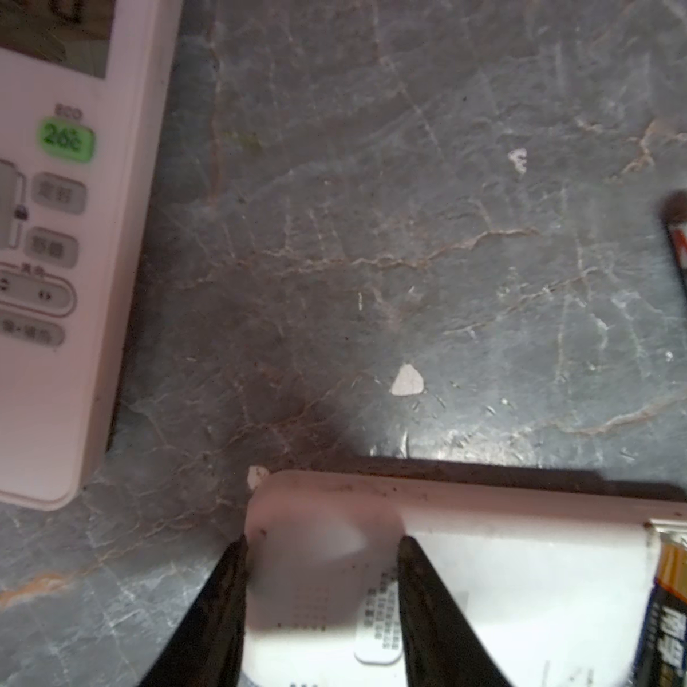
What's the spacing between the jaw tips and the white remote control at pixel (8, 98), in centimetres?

11.5 centimetres.

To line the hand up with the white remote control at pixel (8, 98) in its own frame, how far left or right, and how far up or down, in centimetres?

Left 6.1 centimetres and up 9.4 centimetres.

